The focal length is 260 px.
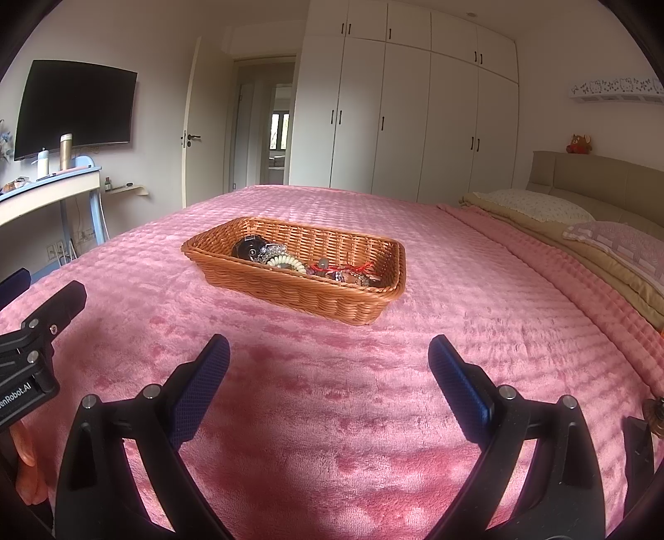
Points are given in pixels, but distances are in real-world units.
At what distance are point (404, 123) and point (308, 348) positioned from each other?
2.143 m

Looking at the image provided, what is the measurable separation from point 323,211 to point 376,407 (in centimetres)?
71.3

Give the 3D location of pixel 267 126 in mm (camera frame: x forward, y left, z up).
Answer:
(3634, 1030, 2343)

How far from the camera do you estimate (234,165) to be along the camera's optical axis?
363.8 centimetres

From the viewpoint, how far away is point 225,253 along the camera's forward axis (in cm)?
38.3

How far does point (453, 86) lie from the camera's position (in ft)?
5.317

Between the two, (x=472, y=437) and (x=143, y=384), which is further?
(x=143, y=384)

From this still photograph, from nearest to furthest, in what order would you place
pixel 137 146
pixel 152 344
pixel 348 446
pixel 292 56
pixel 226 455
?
pixel 226 455
pixel 348 446
pixel 152 344
pixel 137 146
pixel 292 56

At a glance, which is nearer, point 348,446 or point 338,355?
point 348,446

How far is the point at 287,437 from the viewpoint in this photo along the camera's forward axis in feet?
0.495

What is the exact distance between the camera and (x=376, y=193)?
2.094 m

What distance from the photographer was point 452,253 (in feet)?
1.918

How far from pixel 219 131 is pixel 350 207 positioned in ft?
7.551

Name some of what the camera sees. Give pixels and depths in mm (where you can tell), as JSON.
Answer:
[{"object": "pink bedspread", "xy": [332, 416], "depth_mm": 173}, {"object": "cream beaded bracelet", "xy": [286, 263]}]

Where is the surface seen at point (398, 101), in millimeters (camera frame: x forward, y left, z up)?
(1745, -565, 1404)

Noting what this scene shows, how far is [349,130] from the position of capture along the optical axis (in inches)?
74.20

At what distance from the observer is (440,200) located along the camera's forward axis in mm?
2063

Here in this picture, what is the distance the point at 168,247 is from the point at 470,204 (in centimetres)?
155.1
